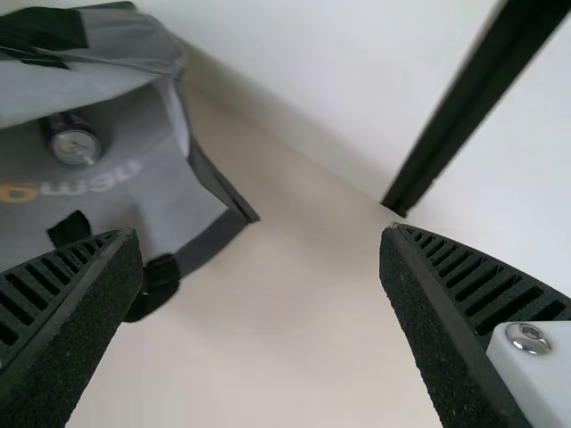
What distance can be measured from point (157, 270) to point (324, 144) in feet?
0.931

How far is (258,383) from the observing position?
0.365 meters

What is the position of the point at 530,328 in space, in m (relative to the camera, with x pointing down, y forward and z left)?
(0.021, 0.063, -0.045)

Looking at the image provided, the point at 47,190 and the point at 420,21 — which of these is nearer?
the point at 420,21

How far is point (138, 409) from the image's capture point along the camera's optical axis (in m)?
0.343

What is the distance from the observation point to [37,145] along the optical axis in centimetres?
41.9

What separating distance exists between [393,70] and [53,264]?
0.332 metres

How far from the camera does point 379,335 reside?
40.0cm

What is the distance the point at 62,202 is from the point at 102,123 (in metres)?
0.130

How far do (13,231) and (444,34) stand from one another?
0.449 m

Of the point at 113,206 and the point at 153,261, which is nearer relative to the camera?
the point at 153,261

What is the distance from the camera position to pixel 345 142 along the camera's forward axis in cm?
44.7

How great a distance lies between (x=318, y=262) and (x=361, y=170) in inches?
5.31

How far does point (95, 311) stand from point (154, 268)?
210 mm

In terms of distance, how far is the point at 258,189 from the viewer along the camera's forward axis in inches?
18.94

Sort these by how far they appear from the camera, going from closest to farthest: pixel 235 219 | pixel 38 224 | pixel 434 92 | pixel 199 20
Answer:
1. pixel 235 219
2. pixel 434 92
3. pixel 38 224
4. pixel 199 20

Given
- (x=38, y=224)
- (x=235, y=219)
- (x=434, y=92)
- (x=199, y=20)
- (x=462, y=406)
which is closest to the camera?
(x=462, y=406)

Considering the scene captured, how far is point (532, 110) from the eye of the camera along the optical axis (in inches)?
11.19

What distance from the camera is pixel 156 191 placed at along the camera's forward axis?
369 millimetres

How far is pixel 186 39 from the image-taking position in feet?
1.612

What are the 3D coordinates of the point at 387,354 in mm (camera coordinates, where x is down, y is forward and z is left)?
(158, 390, -113)

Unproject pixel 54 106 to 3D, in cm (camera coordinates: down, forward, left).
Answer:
(-7.5, 24.3, 16.2)

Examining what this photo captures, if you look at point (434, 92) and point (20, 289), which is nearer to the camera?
point (20, 289)
